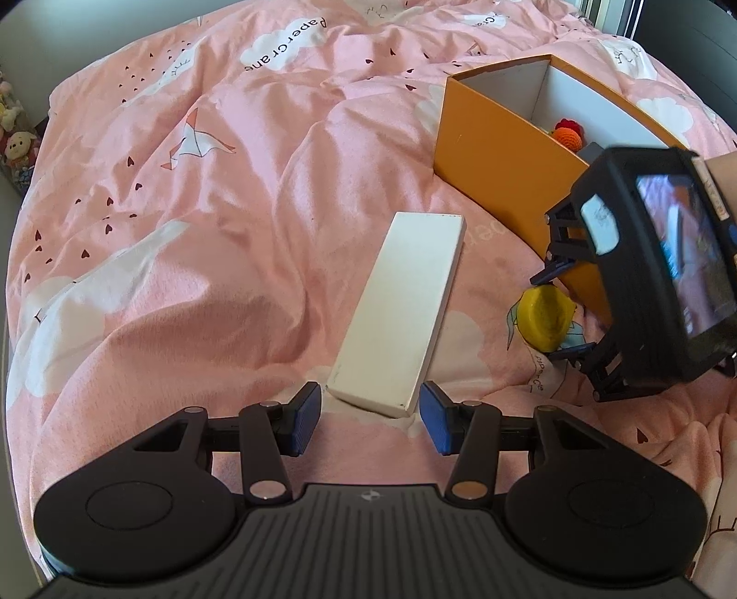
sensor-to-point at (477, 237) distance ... 293 mm
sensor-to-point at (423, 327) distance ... 218 mm
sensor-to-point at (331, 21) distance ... 453 mm
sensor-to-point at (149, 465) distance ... 60 mm
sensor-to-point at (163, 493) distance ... 52 mm
